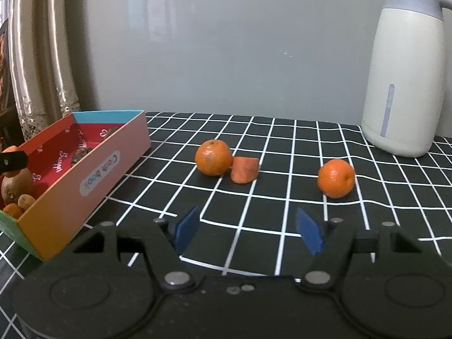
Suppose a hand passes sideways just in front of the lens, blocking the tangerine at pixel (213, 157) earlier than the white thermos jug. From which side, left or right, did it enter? left
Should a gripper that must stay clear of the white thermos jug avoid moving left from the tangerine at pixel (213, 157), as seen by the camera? no
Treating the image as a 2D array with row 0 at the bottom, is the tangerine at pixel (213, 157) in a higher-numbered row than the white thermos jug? no
